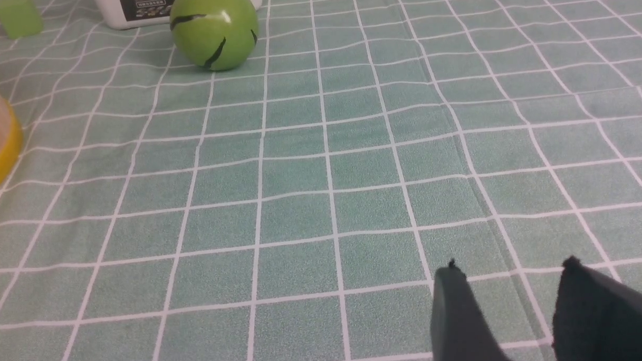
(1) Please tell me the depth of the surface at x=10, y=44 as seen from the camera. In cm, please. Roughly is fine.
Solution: 53 cm.
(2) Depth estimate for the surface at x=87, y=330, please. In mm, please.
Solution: 255 mm.
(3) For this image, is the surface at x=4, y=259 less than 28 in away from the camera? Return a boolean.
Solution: True
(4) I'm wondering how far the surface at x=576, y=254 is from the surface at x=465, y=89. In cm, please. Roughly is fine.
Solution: 17 cm.
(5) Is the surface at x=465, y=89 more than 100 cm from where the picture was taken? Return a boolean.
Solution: False
